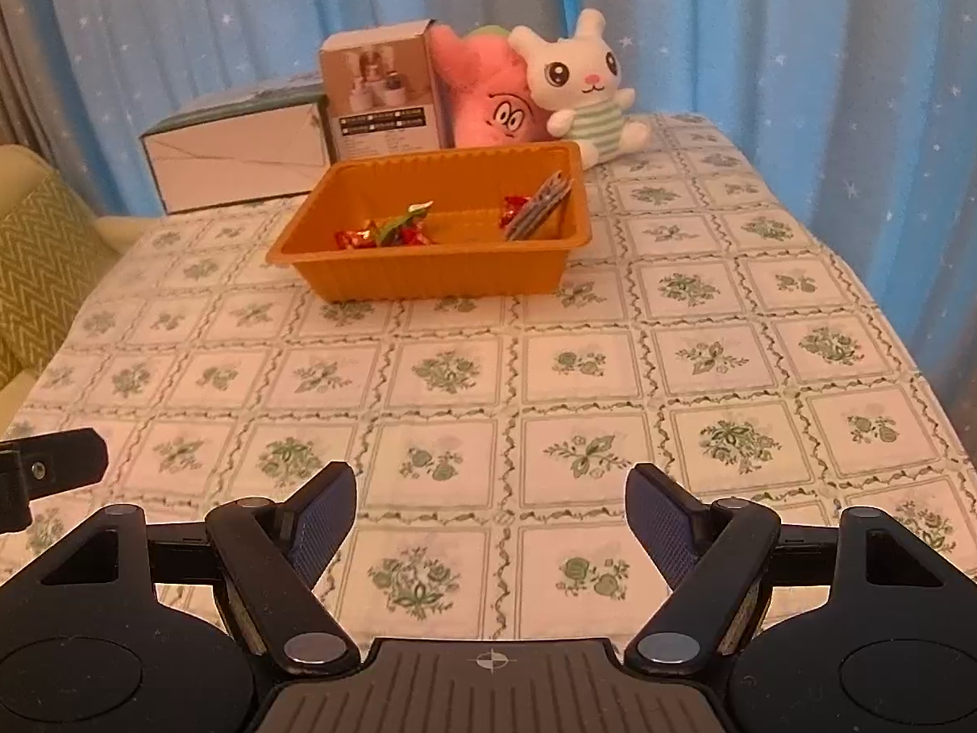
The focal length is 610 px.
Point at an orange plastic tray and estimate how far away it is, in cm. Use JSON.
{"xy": [467, 261], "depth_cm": 49.0}
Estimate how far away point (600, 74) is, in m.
0.660
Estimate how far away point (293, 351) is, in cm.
50.3
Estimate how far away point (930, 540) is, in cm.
28.0
